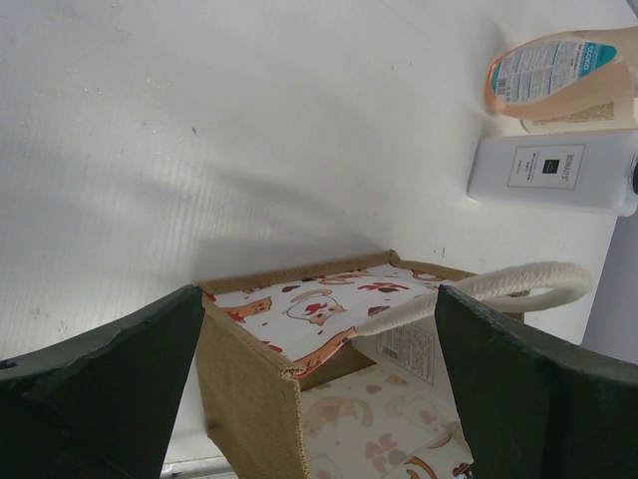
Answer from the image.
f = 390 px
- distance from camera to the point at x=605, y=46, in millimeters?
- It's 365 millimeters away.
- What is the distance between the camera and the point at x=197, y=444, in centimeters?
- Around 33.8 centimeters.
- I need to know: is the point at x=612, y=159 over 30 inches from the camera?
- no
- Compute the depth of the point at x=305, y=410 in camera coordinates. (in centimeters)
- Roughly 35.6 centimeters.
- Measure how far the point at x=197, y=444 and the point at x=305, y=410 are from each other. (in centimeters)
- 9.8 centimeters or so.
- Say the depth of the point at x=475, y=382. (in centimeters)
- 10.7 centimeters or so.
